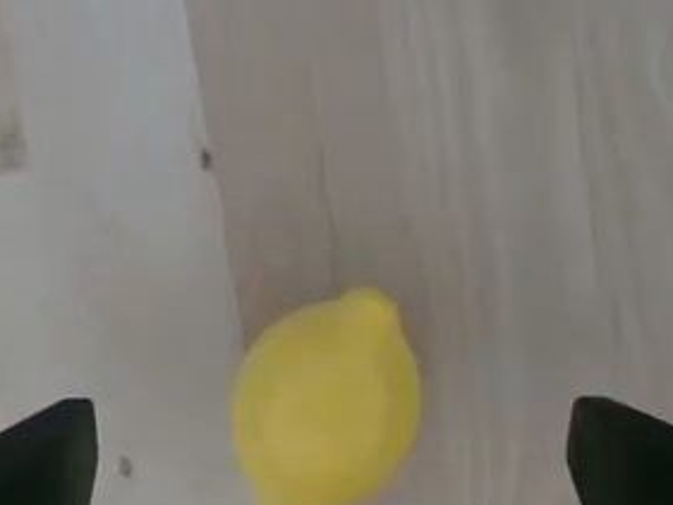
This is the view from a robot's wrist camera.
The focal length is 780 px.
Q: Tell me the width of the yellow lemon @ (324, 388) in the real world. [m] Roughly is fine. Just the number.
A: 0.04
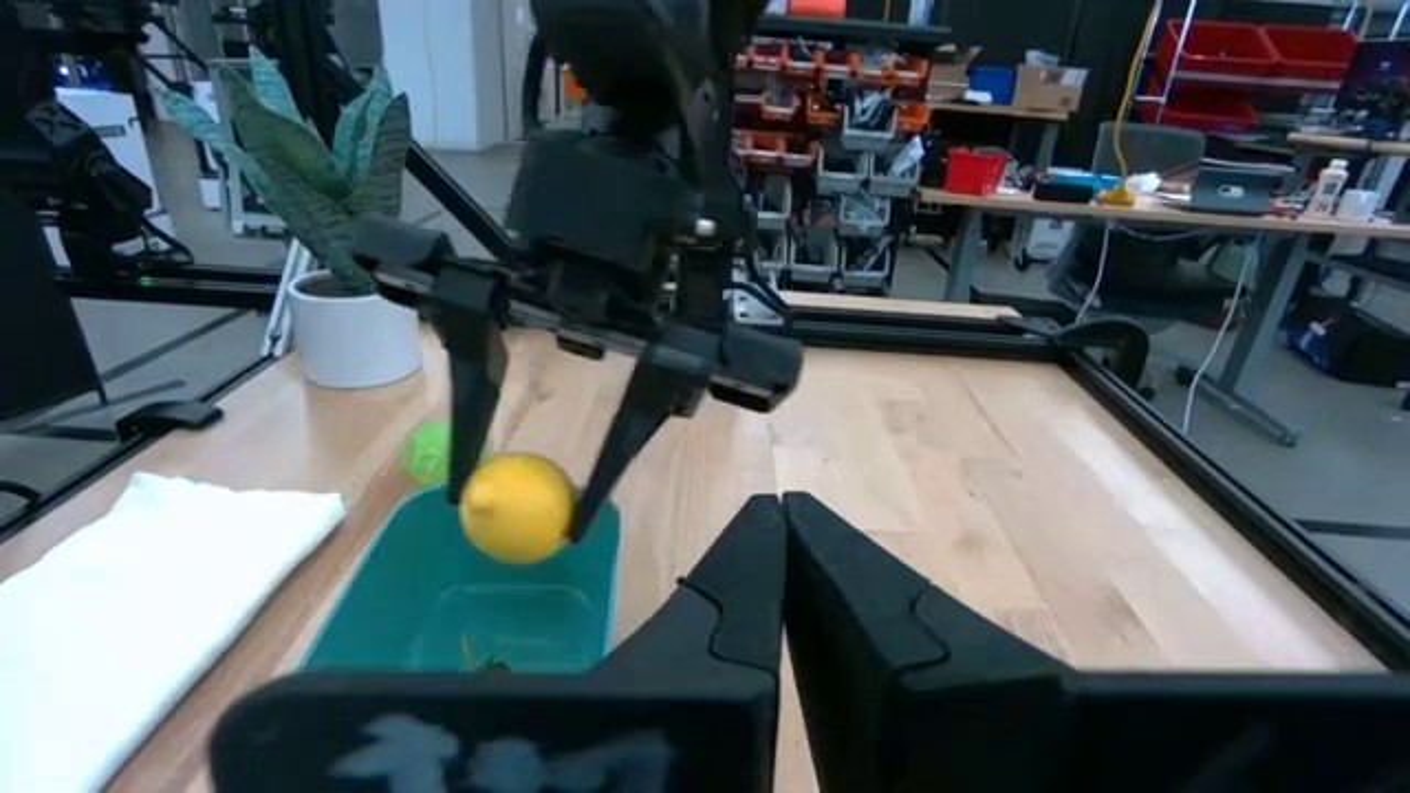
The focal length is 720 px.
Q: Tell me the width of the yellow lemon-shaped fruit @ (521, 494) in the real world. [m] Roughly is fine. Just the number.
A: 0.04
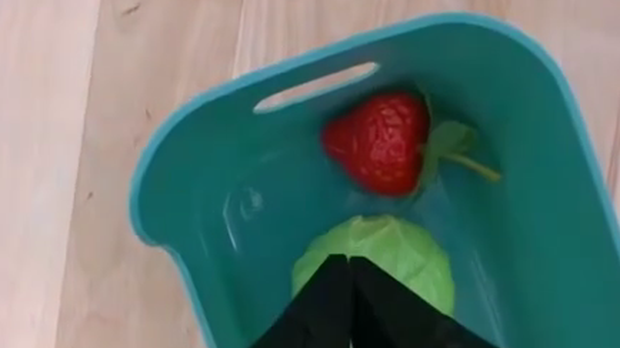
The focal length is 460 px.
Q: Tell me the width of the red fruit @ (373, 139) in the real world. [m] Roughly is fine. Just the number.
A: 0.03
